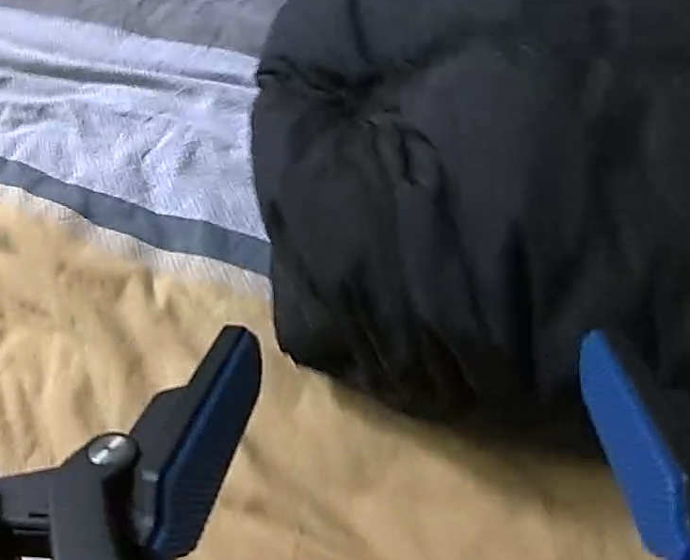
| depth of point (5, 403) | 27.3 centimeters |
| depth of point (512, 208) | 20.1 centimeters |
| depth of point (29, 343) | 29.5 centimeters |
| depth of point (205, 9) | 46.5 centimeters |
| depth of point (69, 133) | 36.9 centimeters |
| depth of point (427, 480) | 26.8 centimeters |
